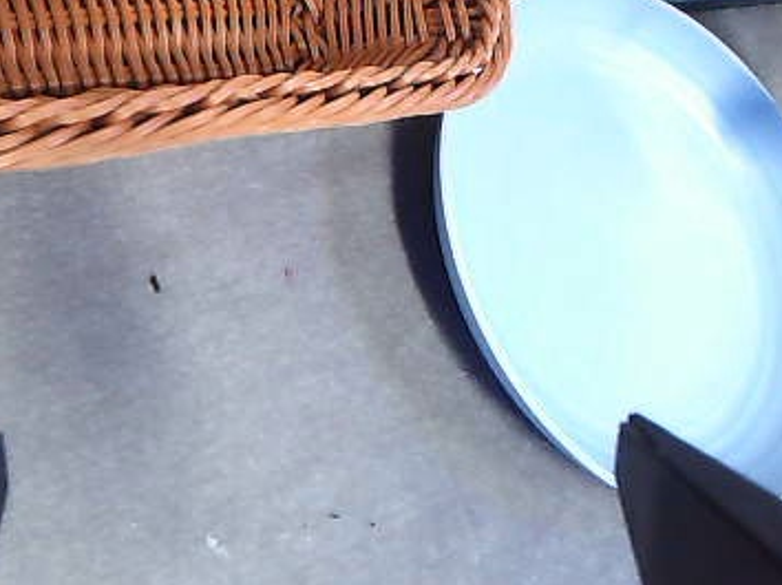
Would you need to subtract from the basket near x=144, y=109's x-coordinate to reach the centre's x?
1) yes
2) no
2
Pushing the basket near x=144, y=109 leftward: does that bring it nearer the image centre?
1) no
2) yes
1
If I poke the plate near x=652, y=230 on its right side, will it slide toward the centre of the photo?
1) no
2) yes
2
